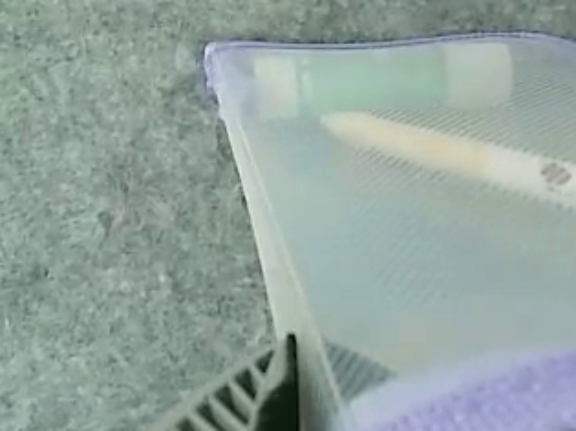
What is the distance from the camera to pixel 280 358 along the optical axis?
130mm

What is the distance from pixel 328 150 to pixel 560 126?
7.2 centimetres

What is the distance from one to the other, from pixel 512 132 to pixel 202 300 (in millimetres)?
115

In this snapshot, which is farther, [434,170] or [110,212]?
[110,212]

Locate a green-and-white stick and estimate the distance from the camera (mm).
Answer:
[379, 79], 267 mm

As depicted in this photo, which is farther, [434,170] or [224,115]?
[224,115]

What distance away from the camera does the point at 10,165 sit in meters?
0.28

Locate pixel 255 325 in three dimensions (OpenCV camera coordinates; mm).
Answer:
(-11, 37, 276)

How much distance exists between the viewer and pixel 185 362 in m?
0.28

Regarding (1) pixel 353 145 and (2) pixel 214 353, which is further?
(2) pixel 214 353

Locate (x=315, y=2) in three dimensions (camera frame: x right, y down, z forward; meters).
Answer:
(0.010, -0.074, 0.287)

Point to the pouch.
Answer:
[516,263]

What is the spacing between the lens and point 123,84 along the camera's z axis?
0.929 ft

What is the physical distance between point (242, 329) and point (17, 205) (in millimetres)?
83

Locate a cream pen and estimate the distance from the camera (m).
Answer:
(571, 179), 0.234 m

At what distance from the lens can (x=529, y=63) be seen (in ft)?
0.90

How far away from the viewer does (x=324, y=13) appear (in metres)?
0.29

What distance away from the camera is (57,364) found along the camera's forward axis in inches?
10.81

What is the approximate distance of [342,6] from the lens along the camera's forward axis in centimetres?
28.7

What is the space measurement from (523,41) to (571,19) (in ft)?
0.07
